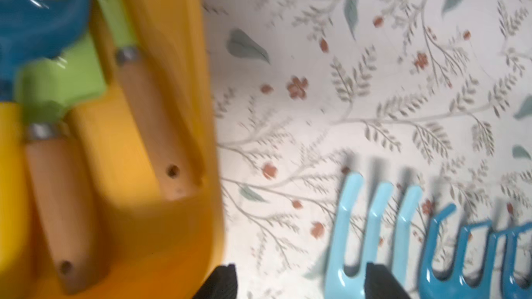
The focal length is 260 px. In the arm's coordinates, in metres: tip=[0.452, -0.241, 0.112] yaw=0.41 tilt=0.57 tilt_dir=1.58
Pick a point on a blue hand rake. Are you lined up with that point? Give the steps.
Blue hand rake: pixel (5, 18)
Spot straight below the gripper: (264, 211)
Offset right in the image ≈ -0.138 m
Offset up in the image ≈ 0.107 m
Image right, in the arm's axes = (cos(yaw), sin(yaw)) = (cos(0.41), sin(0.41)) = (0.917, 0.399)
Image up, in the arm's axes = (-sin(yaw), cos(yaw)) = (-0.399, 0.917)
Move = offset right * image right + offset up * image up = -0.138 * (0.917, 0.399) + 0.107 * (-0.399, 0.917) = (-0.169, 0.043) m
Target = tip + move = (0.452, -0.241) + (-0.169, 0.043) = (0.283, -0.198) m
Distance to move = sqrt((-0.169)^2 + 0.043^2) = 0.174 m
Lined up (within 0.02 m)? 0.174 >= 0.02, so no
